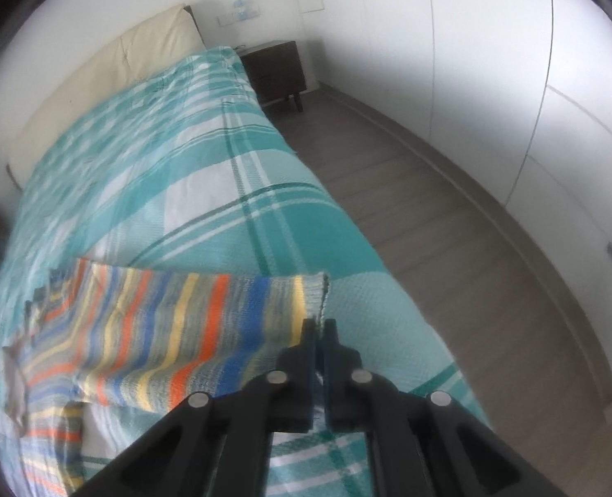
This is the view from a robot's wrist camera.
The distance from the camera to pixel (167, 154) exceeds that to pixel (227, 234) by 12.0 cm.
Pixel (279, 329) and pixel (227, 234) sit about 8.5 cm from each other.
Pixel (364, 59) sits 88.2 cm from the camera.
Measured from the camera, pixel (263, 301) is 14.1 cm away.
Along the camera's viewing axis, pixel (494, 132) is 49.9 cm out.
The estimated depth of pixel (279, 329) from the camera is 13.2 cm.
